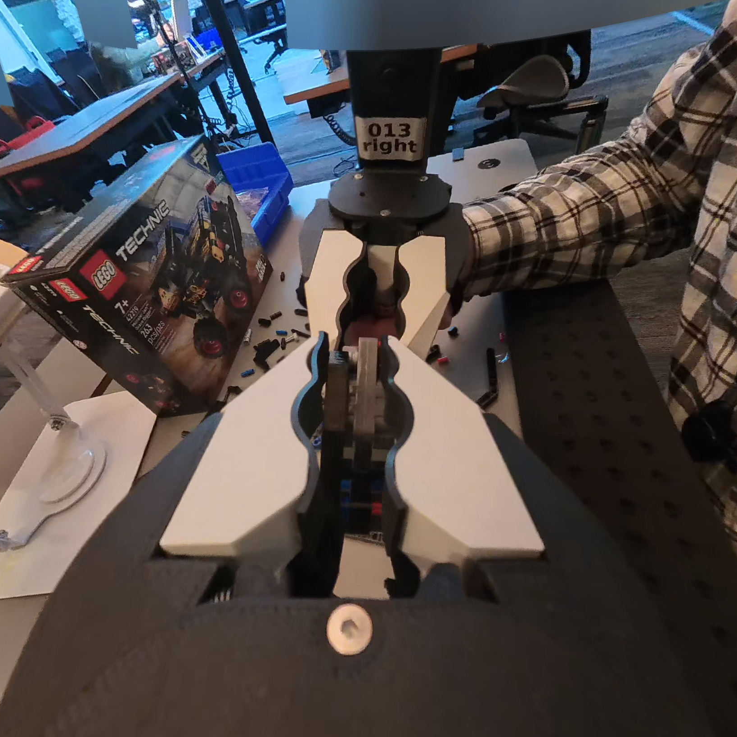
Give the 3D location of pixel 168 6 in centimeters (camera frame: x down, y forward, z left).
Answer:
(-248.0, 250.6, 138.7)

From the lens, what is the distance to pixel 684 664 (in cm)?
18.4

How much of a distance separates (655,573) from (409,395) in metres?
0.21

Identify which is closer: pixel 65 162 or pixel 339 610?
pixel 339 610

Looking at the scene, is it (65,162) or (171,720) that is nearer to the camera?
(171,720)

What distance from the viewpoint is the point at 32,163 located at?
1.83m

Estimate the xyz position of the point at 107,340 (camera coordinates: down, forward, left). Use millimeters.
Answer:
(-24, 312, 233)

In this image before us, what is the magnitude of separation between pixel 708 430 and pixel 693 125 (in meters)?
0.22

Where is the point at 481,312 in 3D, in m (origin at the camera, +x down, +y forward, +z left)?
(-0.059, 0.399, -0.121)

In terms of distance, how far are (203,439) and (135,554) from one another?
0.03 metres

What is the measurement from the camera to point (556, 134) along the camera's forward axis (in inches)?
78.35

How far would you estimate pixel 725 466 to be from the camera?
0.24 meters

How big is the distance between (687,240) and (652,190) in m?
0.07

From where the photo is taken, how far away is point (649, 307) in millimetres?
1253

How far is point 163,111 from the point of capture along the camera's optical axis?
234.5 cm

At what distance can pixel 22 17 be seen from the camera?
4.56 metres

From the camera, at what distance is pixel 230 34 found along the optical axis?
1.26 metres

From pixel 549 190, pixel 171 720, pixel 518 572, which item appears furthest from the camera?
pixel 549 190

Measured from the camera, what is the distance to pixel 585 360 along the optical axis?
310mm

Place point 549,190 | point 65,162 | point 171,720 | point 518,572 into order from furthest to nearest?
point 65,162 > point 549,190 > point 518,572 > point 171,720

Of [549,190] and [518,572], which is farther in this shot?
[549,190]

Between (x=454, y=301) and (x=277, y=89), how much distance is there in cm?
523.6

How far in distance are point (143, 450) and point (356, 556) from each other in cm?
26.3
